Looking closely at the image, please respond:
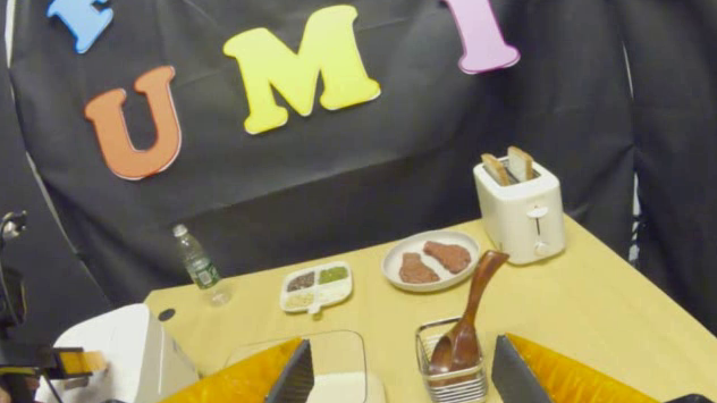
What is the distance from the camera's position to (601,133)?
2.898 feet

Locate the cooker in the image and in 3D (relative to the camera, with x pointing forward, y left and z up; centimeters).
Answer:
[132, 352], at (37.1, 30.5, -22.1)

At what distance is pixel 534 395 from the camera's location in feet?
0.28

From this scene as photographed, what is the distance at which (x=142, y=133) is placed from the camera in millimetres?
874

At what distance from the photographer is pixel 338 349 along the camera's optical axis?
0.56 metres

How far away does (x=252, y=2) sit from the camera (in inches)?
32.34

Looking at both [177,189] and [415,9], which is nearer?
[415,9]

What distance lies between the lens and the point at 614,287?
474 mm

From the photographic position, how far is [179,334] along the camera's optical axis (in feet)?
2.33

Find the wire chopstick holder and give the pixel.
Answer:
(455, 385)

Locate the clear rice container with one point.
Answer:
(339, 401)

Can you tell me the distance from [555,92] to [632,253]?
73.0 centimetres

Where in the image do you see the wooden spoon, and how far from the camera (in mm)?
(470, 313), 395 mm

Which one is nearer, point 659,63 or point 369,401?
point 369,401

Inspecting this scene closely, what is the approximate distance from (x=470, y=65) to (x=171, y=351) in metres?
0.97

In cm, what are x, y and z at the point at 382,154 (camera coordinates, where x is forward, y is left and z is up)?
(92.0, -6.1, 13.4)

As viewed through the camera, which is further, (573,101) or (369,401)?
(573,101)

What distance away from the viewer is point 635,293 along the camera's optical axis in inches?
17.24

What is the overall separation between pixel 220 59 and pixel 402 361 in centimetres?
90.4

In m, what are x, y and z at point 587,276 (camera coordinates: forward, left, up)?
(0.527, -0.391, -0.149)

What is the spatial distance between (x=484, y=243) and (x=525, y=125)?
0.42m
